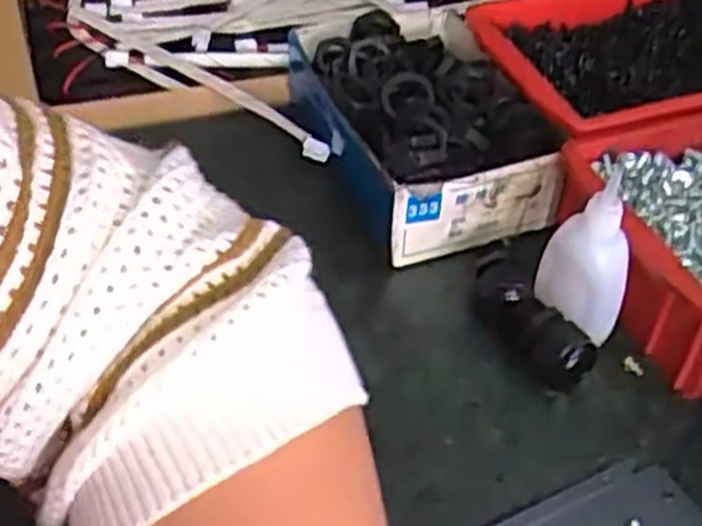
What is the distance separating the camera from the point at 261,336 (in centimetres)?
21.8

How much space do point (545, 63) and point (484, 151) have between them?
0.271ft

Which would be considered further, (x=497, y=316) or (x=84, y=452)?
(x=497, y=316)

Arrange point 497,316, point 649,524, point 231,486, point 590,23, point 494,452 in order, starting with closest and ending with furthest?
point 231,486, point 649,524, point 494,452, point 497,316, point 590,23

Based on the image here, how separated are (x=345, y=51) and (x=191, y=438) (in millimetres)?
349

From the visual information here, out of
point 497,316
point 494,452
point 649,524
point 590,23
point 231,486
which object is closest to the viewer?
point 231,486

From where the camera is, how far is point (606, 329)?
412mm

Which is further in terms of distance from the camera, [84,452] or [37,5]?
[37,5]

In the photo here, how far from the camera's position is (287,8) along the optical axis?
2.047ft

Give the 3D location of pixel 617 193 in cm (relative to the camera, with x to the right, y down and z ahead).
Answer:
(11.4, -3.0, 37.6)

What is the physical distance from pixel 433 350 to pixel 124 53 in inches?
10.89

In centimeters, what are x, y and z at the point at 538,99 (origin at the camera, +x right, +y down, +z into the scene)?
(9.7, -8.4, 45.5)

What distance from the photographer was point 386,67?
19.87 inches

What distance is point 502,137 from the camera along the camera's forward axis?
1.520ft

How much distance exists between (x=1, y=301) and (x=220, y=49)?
0.389m

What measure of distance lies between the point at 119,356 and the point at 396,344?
212 mm

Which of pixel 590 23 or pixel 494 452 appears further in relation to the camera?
pixel 590 23

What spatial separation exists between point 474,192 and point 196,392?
0.253 m

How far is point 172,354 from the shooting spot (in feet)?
0.696

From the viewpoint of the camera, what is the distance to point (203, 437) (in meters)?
0.206

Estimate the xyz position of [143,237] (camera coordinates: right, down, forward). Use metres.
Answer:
(-0.050, -0.006, 0.216)

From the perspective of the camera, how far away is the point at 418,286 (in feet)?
1.456

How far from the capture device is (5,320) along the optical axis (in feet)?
0.665
